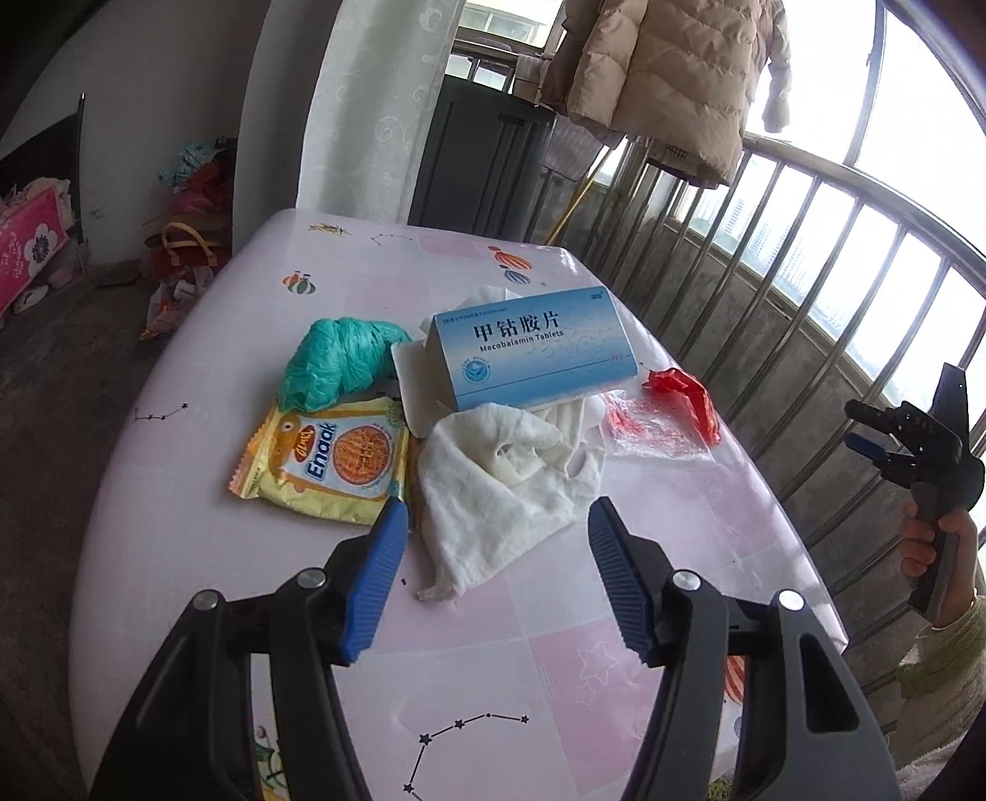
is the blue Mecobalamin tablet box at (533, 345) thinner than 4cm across nope
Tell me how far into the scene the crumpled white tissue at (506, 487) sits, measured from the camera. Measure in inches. 8.4in
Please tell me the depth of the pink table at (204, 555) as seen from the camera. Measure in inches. 5.5in
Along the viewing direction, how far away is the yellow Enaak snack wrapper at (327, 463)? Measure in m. 0.202m
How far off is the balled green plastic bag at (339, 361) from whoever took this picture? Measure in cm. 21.4cm
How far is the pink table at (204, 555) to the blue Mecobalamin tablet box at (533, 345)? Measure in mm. 230mm
